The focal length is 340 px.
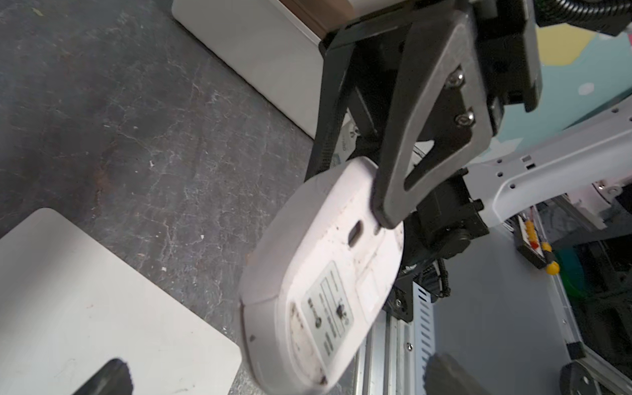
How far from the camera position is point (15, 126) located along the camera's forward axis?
0.920ft

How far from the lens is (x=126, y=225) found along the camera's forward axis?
303mm

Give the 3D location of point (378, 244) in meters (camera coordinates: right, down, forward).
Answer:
(0.024, 0.017, 0.138)

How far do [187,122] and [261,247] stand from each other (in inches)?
13.75

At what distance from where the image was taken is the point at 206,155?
0.41 metres

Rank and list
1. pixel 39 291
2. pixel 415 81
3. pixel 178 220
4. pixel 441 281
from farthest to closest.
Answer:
pixel 441 281 > pixel 178 220 > pixel 39 291 > pixel 415 81

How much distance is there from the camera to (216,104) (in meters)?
0.46

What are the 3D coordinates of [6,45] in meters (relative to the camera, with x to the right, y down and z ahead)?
(-0.319, -0.147, 0.309)

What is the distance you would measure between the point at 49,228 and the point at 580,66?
2.577ft

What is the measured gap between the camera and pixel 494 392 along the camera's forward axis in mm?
521

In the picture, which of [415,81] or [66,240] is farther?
[66,240]

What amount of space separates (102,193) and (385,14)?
0.29 meters

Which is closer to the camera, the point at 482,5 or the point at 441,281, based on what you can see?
the point at 482,5

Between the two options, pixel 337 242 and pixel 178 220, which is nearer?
pixel 337 242

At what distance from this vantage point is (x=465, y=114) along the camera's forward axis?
0.16m

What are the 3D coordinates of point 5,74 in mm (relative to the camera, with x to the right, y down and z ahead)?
(-306, -114, 297)

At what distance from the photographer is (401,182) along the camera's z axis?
0.448ft

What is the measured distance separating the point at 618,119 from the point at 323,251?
430 millimetres

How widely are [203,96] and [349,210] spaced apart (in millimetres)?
396

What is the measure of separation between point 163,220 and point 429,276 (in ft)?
1.32

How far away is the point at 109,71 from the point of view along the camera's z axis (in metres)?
0.37

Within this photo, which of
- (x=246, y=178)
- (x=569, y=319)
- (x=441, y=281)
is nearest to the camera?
(x=246, y=178)

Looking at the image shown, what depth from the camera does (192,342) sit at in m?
0.29
